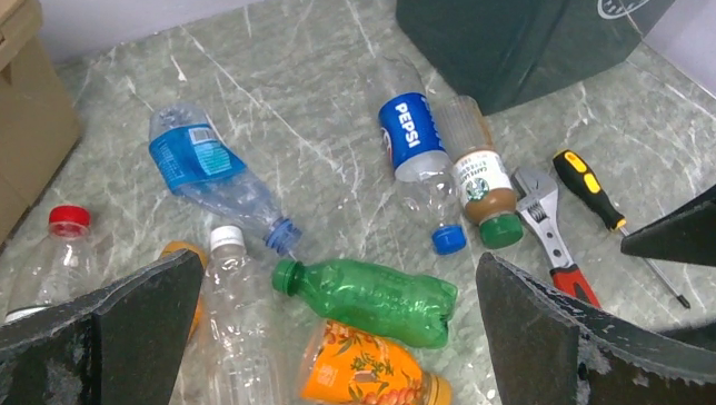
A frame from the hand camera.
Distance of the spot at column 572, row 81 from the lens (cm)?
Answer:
61.1
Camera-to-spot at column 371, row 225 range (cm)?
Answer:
49.2
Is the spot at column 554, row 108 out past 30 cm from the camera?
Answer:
Yes.
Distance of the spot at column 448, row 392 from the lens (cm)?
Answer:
37.5
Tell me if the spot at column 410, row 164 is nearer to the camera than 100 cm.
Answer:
Yes.
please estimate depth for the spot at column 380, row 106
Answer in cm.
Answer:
53.1
